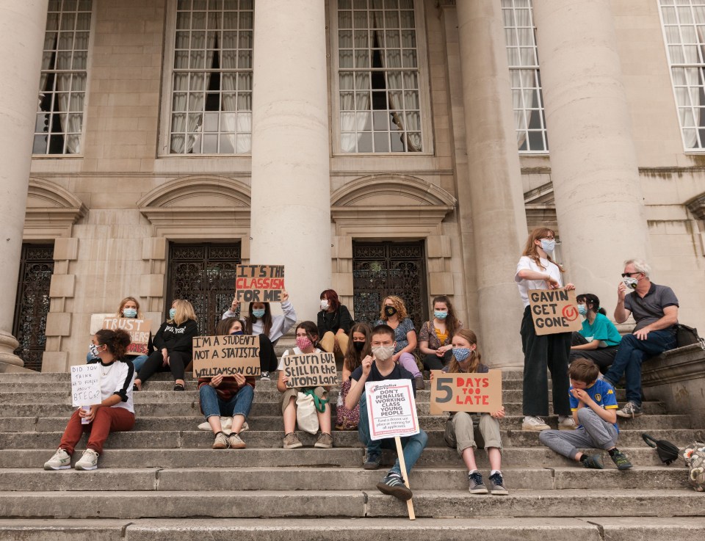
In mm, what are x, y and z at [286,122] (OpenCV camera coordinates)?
(-944, -2130, 9336)

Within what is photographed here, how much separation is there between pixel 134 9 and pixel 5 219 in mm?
8314

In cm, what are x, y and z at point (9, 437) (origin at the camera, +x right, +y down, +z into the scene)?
(-325, 159, 616)

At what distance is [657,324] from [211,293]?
31.7ft

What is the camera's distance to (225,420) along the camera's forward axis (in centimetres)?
627

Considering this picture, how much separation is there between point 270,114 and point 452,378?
5.33m

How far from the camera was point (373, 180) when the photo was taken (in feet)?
47.8

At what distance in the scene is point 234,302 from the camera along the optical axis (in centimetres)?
809

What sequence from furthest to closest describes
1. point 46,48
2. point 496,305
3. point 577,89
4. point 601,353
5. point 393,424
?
point 46,48, point 496,305, point 577,89, point 601,353, point 393,424

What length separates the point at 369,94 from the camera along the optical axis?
15766mm

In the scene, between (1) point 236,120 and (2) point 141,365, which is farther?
(1) point 236,120

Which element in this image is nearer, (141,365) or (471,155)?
(141,365)

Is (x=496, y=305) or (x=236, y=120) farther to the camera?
(x=236, y=120)

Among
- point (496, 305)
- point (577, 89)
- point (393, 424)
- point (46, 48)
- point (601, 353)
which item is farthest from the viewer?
point (46, 48)

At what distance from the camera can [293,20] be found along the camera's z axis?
980cm

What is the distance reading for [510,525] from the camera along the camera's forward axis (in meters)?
4.53

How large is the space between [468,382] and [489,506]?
3.62 ft

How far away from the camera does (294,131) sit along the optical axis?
9.33 meters

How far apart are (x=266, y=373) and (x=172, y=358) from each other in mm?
1173

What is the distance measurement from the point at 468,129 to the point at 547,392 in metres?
9.13

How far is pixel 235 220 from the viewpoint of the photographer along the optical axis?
47.1ft

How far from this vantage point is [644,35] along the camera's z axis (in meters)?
15.8

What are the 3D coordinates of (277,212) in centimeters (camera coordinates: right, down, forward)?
(-104, -80, 900)
